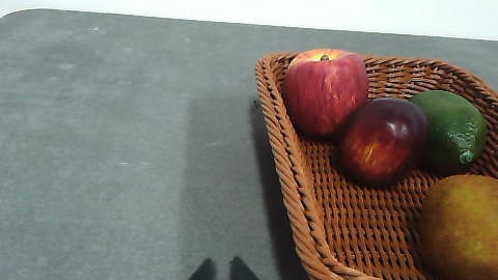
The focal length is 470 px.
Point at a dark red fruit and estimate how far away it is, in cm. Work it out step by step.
Position in the image: (379, 141)
Edge pixels: (377, 186), (388, 97)
Apparent size = √((388 - 377)² + (186 - 97)²) = 90 px
Real size ≈ 6.4 cm
Distance = focal length × real size / apparent size = 470 × 6.4 / 90 = 33.4 cm
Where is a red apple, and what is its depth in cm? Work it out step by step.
Position in the image: (325, 91)
Edge pixels: (325, 49), (325, 136)
Apparent size = 136 - 49 = 87 px
Real size ≈ 7.2 cm
Distance = focal length × real size / apparent size = 470 × 7.2 / 87 = 38.9 cm
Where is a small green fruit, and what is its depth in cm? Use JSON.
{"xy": [450, 130], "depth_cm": 34.3}
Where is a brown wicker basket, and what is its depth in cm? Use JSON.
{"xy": [319, 221], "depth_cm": 22.9}
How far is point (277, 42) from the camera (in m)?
0.651
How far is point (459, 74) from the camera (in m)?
0.422
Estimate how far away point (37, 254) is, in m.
0.281
